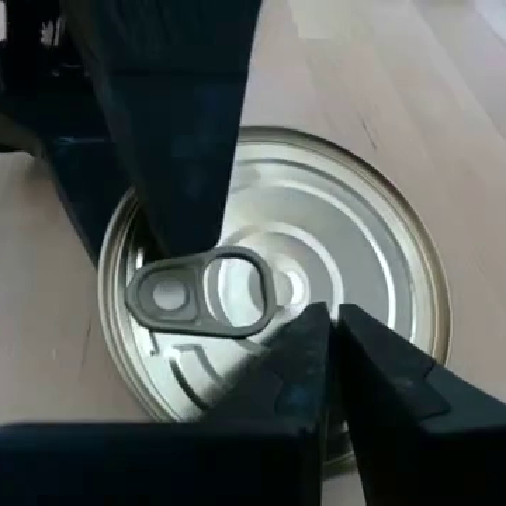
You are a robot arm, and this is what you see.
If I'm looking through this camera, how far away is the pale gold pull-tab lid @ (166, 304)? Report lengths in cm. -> 10.4
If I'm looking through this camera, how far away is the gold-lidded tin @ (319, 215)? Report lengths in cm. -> 12.1
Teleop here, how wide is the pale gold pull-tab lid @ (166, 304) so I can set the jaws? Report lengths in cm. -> 1.9
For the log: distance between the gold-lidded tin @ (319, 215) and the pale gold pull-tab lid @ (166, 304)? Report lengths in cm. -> 4.5
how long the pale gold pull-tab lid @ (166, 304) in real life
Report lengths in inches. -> 1.3
